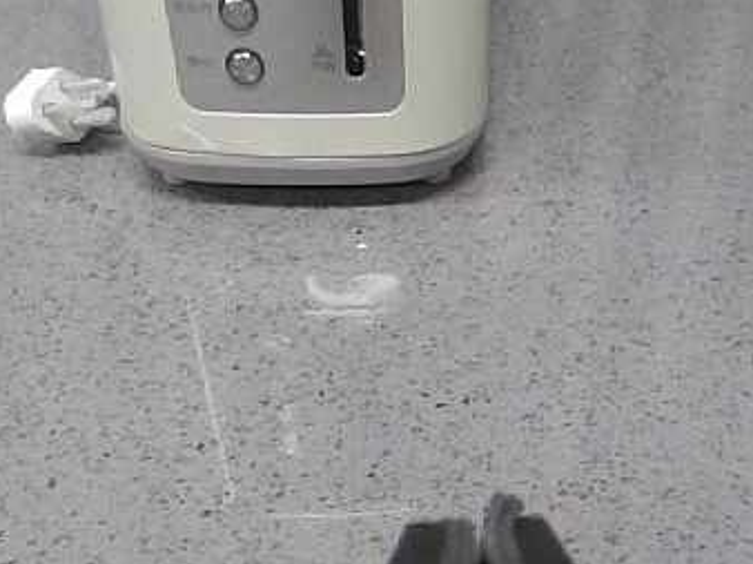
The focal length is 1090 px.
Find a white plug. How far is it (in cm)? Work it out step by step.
Pixel: (54, 108)
Edge pixels: (61, 70), (61, 141)
Size in pixels = 141 - 70 = 71 px
Real size ≈ 3.1 cm
Depth = focal length × real size / size in pixels = 1090 × 3.1 / 71 = 47.6 cm
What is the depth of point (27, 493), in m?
0.319
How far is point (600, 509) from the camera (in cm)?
31.7
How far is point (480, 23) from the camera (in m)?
0.423
